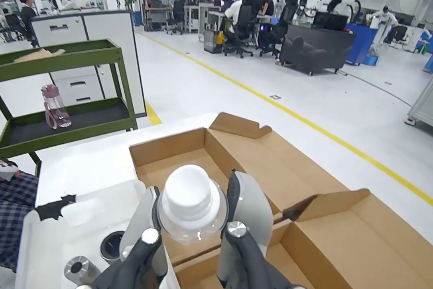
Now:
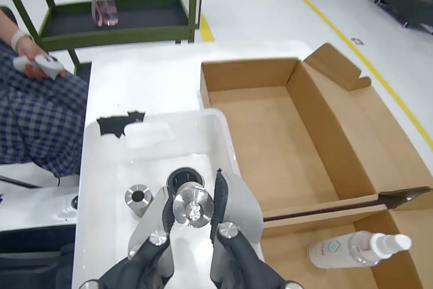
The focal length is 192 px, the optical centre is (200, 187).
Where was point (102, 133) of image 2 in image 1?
[42, 219]
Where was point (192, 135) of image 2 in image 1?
[124, 203]
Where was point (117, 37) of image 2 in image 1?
[71, 136]
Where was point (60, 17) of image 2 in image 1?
[17, 127]
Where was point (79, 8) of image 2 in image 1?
[35, 117]
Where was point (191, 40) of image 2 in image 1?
[135, 127]
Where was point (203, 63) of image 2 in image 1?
[130, 146]
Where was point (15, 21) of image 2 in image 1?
out of view
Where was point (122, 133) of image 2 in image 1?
[60, 215]
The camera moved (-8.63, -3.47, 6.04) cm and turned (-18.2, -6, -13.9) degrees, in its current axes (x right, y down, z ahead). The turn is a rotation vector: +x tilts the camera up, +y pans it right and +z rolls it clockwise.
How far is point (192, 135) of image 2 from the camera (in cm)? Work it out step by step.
In image 1: (124, 203)
Lens distortion: small
Without the rotation = (124, 203) rotated by (18.2, 6, 13.9) degrees = (150, 126)
Parallax in x = 150 - 192 = -42 px
Pixels from centre = 150 - 200 = -50 px
Depth = (focal length * move right - pixels from centre * move ahead) / parallax = (192 * (-8.63) - (-50) * 6.04) / (-42) = (-1656.96 - (-302)) / (-42) = -1354.96 / (-42) = 32.3 cm
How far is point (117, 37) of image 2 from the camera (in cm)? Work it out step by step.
In image 1: (71, 136)
Lens distortion: too large to triangulate
Estimated depth ≈ 76.3 cm
